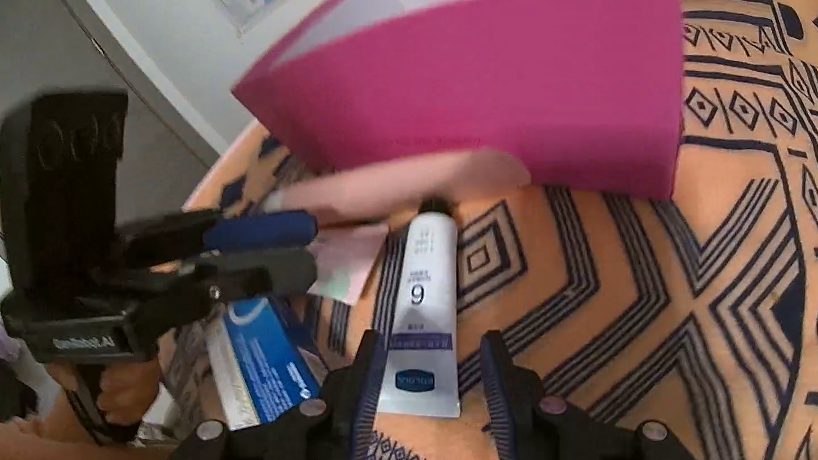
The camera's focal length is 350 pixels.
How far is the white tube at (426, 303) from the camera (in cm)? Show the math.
True span ~ 9.7 cm
Edges: (418, 416), (433, 210)
Apparent span = sqrt((433 - 418)**2 + (416 - 210)**2) = 207 px
Depth = focal length * true span / apparent span = 350 * 9.7 / 207 = 16.4 cm
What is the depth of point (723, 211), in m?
0.117
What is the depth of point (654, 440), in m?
0.060
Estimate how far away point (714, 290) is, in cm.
10.6
